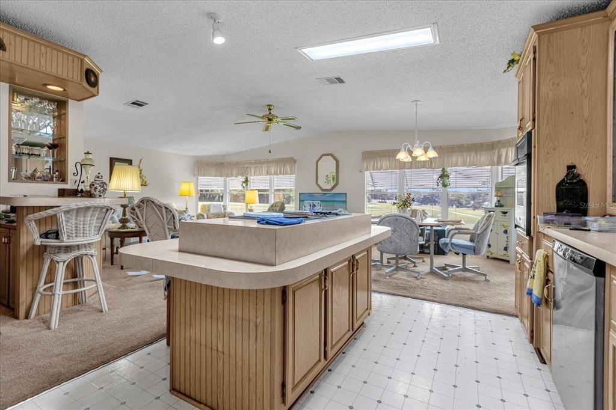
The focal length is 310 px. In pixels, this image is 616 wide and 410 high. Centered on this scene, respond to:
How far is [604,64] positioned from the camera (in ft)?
6.08

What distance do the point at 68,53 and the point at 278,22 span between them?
1943 mm

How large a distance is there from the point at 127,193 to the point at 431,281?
644cm

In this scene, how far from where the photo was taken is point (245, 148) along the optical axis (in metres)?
8.29

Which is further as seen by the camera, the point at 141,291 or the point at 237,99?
the point at 237,99

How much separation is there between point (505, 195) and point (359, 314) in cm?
432

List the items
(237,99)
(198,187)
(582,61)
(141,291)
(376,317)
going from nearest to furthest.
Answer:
(582,61)
(376,317)
(141,291)
(237,99)
(198,187)

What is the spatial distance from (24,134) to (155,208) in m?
1.35

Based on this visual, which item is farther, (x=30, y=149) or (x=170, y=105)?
(x=170, y=105)

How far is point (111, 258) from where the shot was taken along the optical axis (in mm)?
4535

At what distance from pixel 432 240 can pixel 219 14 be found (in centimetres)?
376

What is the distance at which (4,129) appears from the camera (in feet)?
9.12

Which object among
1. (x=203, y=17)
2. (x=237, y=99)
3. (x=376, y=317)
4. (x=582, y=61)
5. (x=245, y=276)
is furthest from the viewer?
(x=237, y=99)

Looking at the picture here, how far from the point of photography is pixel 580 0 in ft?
6.50

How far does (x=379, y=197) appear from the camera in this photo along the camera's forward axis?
678 centimetres

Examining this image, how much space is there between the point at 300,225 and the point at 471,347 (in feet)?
5.77

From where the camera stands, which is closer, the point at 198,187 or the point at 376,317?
the point at 376,317

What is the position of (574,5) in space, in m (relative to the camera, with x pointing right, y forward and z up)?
(1.78, 2.03, 1.33)

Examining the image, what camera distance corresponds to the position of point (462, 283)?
3895 millimetres

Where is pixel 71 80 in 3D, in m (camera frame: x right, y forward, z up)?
(-2.14, 2.76, 1.13)

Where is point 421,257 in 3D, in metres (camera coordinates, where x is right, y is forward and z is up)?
(2.09, 5.60, -0.97)

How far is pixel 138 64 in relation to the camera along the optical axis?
3174 millimetres

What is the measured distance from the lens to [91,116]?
16.3 ft
